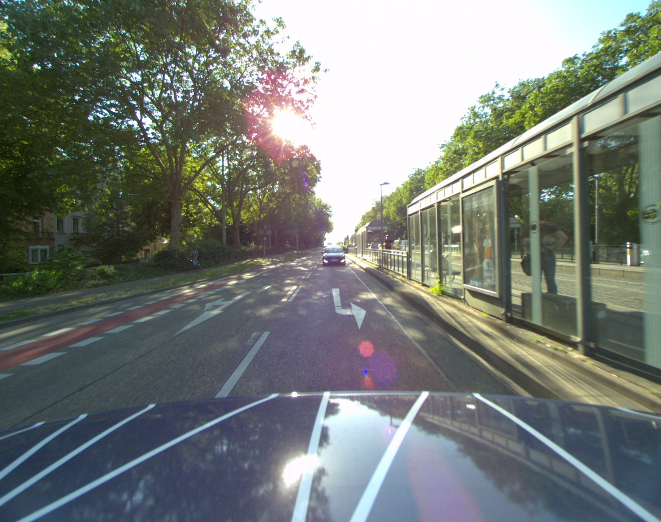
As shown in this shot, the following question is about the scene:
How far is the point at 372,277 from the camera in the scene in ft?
44.1

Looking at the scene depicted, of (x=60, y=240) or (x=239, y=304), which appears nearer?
(x=239, y=304)

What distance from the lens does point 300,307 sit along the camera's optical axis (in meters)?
7.91

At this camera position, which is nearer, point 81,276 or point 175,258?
point 81,276

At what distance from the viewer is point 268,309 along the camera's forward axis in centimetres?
791

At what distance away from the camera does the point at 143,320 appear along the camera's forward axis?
7225 millimetres

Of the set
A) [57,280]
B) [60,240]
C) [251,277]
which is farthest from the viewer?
[60,240]

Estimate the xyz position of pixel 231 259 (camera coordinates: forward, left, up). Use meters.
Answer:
(27.72, 9.46, 0.19)

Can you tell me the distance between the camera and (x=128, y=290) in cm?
1172

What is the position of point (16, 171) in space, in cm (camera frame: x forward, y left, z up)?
(1726, 1916, 545)

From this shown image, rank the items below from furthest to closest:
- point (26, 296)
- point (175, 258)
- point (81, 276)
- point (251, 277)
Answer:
point (175, 258), point (251, 277), point (81, 276), point (26, 296)

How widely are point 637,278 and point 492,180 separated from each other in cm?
1105

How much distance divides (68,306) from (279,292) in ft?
20.6

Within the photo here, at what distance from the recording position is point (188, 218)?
39.1 m

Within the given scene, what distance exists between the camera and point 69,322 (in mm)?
7378

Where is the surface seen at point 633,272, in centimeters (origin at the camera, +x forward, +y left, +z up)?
(1156, -1182, -43)

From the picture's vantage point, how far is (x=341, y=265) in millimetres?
22656

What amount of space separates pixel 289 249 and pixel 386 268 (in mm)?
53637

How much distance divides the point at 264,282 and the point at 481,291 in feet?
33.7

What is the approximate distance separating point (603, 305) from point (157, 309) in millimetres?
11931

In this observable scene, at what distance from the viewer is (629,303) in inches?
302

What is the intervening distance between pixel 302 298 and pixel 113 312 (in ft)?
17.9

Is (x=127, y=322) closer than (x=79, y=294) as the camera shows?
Yes
